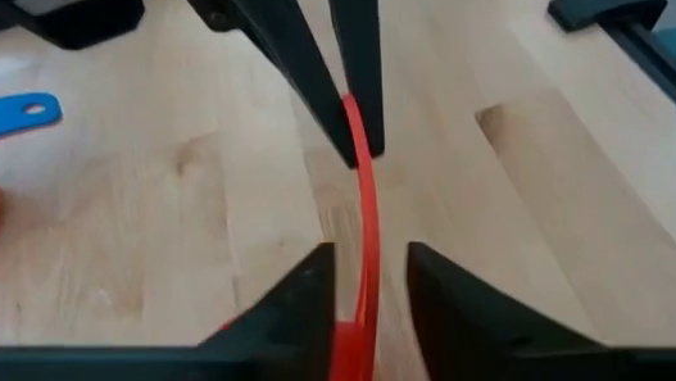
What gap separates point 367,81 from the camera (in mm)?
114

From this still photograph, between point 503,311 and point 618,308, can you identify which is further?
point 618,308

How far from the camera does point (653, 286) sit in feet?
0.53

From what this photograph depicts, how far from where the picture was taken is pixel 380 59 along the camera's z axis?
0.373 ft

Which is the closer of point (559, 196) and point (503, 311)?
point (503, 311)

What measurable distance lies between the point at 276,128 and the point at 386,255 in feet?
0.34

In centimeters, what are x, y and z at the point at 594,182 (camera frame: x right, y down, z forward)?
(11.6, -0.3, 18.8)

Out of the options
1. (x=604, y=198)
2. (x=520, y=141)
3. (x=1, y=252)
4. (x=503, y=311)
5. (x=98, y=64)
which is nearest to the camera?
(x=503, y=311)

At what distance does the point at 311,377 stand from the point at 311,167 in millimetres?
162

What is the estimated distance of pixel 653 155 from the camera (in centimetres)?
19.0

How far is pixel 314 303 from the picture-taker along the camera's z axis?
0.07 meters

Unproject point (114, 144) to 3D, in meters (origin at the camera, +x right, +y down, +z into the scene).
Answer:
(-0.143, -0.030, 0.263)

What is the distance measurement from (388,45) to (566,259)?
0.16 meters

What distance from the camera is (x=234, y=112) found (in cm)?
25.7

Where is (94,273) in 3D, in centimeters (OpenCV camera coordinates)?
(-12.7, 4.3, 21.3)

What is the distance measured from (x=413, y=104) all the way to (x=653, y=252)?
0.13 m

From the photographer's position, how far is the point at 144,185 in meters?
0.24

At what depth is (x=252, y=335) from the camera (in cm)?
6.1

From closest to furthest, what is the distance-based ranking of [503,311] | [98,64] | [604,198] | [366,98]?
1. [503,311]
2. [366,98]
3. [604,198]
4. [98,64]

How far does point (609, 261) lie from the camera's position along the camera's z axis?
169 millimetres

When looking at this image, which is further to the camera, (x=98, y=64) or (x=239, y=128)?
(x=98, y=64)

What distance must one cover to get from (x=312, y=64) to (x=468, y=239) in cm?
11.3
